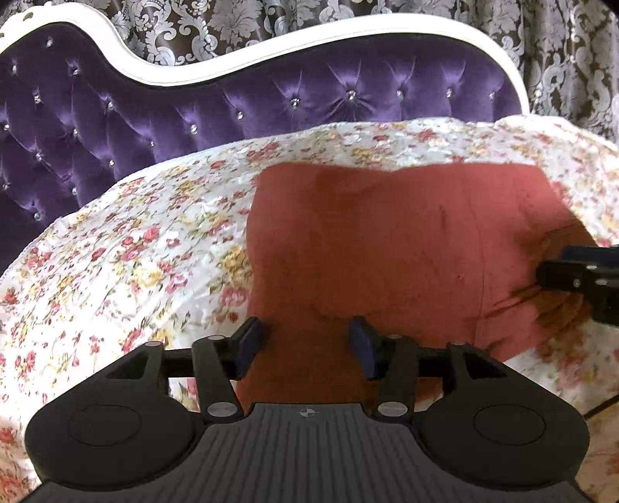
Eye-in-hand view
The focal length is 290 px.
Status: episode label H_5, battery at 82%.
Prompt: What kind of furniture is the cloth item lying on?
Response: It is lying on a bed.

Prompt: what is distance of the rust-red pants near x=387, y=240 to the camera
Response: The distance from the camera to the rust-red pants near x=387, y=240 comes out to 18.0 centimeters.

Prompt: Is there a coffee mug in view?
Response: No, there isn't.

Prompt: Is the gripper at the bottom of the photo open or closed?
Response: The gripper is open, with its fingers apart.

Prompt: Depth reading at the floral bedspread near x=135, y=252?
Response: The distance from the camera to the floral bedspread near x=135, y=252 comes out to 26.7 centimeters.

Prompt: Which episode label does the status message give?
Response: H_5

